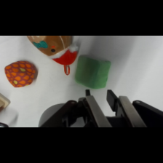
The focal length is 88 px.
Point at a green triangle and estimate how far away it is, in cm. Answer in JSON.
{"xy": [92, 71], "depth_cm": 23.0}
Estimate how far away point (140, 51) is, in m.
0.266
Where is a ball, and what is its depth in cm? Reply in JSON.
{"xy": [21, 73], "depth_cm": 21.3}
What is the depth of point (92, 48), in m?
0.254
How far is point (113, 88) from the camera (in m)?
0.294
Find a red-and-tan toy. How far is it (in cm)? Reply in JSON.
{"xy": [58, 49], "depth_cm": 19.0}
